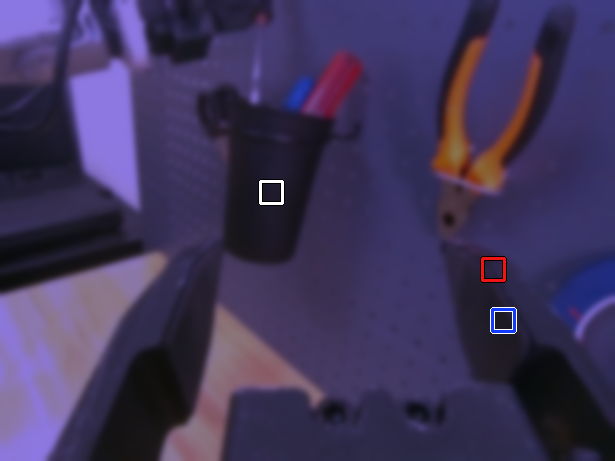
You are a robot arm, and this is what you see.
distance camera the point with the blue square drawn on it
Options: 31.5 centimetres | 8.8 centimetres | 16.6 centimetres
8.8 centimetres
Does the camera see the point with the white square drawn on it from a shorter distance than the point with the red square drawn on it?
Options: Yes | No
No
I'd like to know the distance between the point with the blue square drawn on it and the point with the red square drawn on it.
1.5 centimetres
